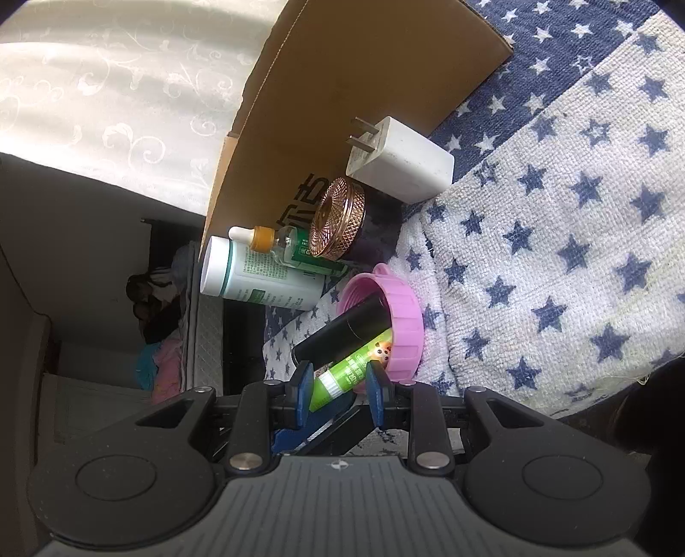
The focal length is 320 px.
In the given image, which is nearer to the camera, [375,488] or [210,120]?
[375,488]

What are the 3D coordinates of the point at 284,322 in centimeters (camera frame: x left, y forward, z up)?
(6.3, 35.6, -3.4)

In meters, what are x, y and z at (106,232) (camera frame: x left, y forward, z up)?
(1.848, 2.007, 0.475)

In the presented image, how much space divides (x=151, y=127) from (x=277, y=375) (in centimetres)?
53.5

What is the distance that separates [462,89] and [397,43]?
0.051m

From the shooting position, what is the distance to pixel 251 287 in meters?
0.254

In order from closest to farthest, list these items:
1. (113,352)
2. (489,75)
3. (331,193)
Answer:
(489,75), (331,193), (113,352)

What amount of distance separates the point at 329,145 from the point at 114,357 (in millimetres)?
4343

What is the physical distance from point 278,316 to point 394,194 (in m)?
0.234

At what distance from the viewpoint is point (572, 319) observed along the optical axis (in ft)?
0.306

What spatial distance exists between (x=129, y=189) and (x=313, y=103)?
1.326 ft

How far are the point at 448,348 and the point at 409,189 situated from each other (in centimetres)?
9.0

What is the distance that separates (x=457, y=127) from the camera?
0.539 ft

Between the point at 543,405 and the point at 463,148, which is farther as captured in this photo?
the point at 463,148

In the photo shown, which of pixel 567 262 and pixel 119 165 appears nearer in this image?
pixel 567 262

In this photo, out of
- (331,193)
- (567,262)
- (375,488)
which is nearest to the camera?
(375,488)

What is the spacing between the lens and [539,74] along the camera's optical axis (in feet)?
0.366

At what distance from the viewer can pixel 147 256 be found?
2.333 m

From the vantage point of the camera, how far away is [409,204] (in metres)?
0.194

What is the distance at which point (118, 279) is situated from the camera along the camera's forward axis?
2.459m

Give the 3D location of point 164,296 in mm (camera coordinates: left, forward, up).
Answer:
(1483, 2408, -36)

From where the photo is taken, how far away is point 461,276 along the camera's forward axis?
0.147 m

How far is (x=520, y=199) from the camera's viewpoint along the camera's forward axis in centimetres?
12.0
